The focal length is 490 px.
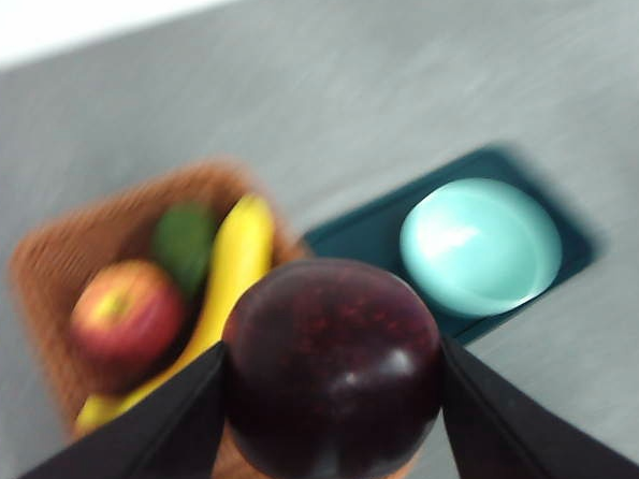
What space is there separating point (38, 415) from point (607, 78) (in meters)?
0.71

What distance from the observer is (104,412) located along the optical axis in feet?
1.03

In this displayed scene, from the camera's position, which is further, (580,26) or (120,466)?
(580,26)

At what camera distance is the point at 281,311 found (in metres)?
0.11

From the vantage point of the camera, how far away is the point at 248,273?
1.235 feet

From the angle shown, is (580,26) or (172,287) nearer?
(172,287)

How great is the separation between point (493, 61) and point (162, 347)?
51.9 centimetres

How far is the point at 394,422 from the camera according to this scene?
0.10m

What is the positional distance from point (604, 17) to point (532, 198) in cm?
36.3

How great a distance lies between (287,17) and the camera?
25.01 inches

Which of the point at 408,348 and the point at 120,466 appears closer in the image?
the point at 120,466

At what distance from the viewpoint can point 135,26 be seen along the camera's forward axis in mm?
609

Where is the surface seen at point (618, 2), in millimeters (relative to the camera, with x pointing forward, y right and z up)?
(697, 436, 346)

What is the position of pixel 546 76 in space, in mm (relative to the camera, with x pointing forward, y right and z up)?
(606, 285, 205)

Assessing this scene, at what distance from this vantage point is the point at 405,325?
105 mm

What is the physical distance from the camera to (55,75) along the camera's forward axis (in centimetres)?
56.2

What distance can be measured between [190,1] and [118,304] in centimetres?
44.0

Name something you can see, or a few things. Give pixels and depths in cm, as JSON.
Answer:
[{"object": "banana", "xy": [234, 258], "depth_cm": 37.5}, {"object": "plum", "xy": [332, 368], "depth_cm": 9.8}]
